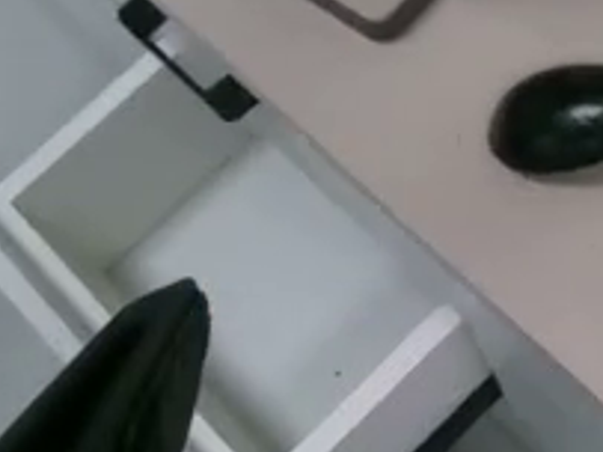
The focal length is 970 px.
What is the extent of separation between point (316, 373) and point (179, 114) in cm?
22.8

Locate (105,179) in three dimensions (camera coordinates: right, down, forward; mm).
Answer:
(-145, -32, 801)

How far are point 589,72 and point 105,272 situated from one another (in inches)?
24.39

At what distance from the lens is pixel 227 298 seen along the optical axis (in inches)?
32.62

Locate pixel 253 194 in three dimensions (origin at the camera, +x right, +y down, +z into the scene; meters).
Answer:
(-0.037, -0.024, 0.849)

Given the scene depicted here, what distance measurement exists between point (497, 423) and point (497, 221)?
2.302 feet

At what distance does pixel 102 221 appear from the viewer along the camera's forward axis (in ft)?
2.717

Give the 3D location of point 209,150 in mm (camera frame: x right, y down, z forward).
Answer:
(-72, -60, 852)

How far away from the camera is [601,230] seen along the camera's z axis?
0.314 metres

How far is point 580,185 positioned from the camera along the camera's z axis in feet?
1.058

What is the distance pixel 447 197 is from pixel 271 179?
0.517 metres

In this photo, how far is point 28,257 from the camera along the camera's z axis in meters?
0.754

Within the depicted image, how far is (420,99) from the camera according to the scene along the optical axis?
35.5 cm

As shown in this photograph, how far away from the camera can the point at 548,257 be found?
316 millimetres

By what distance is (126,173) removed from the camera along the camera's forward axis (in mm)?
809

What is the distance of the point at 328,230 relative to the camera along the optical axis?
2.674 feet

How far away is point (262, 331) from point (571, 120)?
0.525 metres
